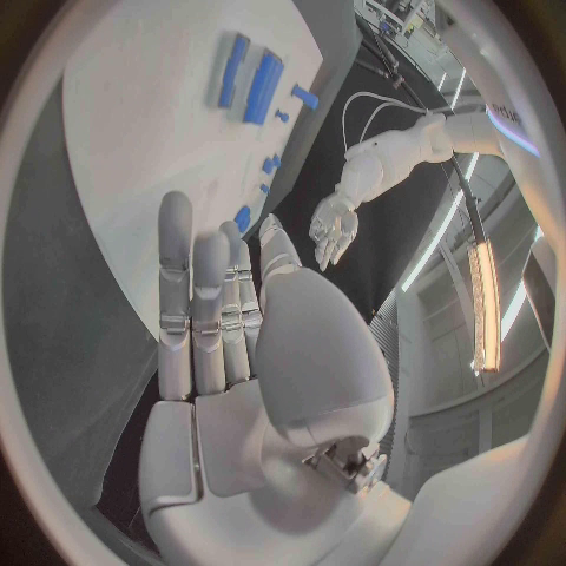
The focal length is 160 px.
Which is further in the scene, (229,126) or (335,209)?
(335,209)

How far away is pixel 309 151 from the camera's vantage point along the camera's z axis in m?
0.650

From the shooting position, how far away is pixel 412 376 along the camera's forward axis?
56.73 inches

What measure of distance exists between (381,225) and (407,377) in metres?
1.628

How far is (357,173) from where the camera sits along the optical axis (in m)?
0.290

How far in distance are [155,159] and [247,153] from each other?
0.494 ft

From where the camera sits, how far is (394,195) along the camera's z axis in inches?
28.41

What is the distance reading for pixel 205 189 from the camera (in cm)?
16.8

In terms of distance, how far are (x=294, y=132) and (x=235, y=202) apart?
0.226 meters

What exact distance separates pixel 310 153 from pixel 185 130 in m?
0.720

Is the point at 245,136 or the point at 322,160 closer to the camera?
the point at 245,136

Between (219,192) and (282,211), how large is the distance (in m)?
0.705

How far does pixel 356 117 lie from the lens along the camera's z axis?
1.624 feet

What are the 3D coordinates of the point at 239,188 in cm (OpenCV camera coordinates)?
(-6.3, -12.9, 24.9)

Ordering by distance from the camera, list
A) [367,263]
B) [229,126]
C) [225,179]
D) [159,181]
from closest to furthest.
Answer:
[159,181] → [229,126] → [225,179] → [367,263]

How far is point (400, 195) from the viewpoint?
27.96 inches

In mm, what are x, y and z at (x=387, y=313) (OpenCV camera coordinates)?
(1349, 300, 1655)

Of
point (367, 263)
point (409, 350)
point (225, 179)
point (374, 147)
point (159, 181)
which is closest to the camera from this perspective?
point (159, 181)

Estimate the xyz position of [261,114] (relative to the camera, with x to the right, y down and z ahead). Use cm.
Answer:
(-1.6, -13.6, 12.7)

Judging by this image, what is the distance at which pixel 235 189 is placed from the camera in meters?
0.236

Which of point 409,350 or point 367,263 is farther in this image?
point 409,350

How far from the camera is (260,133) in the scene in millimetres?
196

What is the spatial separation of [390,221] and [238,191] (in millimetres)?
951
